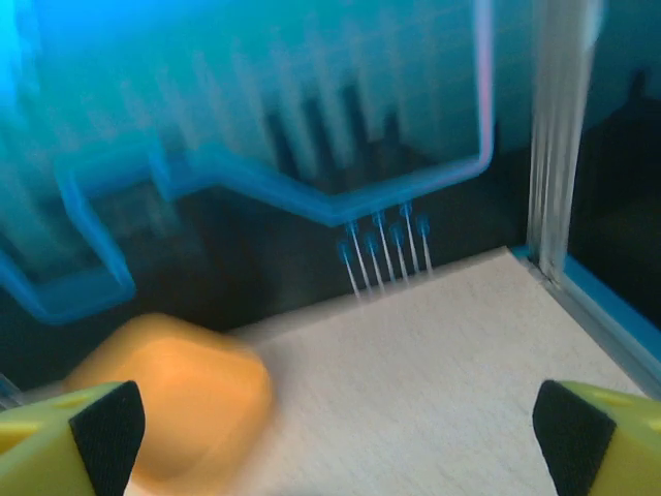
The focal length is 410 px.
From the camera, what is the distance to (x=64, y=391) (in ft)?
1.95

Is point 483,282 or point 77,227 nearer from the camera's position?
point 77,227

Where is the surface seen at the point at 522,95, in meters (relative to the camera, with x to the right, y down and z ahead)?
(0.221, -0.182, 0.467)

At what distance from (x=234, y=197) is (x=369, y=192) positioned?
162 mm

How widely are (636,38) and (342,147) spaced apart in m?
0.30

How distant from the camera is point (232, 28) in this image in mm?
374

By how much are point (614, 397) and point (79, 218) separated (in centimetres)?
50.8

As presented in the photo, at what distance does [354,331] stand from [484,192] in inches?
9.91

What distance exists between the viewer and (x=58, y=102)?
38.1 centimetres

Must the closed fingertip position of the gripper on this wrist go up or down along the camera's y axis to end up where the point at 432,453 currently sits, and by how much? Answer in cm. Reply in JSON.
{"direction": "down", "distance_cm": 16.0}

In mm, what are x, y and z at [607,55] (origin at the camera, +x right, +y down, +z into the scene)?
(274, -196, 398)

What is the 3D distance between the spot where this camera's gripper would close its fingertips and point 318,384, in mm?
410

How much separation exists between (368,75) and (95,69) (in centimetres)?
26.3

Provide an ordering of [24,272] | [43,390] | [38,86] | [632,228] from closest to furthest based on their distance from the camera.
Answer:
[38,86] → [632,228] → [24,272] → [43,390]

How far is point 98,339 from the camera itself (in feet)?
1.81

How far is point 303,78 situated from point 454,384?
361 millimetres

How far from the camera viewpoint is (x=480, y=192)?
1.753 ft

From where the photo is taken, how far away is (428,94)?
44.5 cm

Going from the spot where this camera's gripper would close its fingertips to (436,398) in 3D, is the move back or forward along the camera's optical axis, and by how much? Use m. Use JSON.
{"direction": "forward", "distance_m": 0.338}

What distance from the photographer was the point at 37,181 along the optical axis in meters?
0.42

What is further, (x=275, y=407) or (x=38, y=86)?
(x=275, y=407)

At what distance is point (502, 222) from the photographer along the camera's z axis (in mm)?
570

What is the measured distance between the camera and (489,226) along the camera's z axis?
0.57 m

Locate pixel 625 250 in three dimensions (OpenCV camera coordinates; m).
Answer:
(0.338, -0.002, 0.461)

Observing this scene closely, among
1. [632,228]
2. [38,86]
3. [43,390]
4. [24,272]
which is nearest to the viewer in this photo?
[38,86]

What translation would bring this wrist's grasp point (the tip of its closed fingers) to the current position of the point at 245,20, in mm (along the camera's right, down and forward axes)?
(-82, -250, 279)

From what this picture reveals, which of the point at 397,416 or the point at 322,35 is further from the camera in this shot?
the point at 397,416
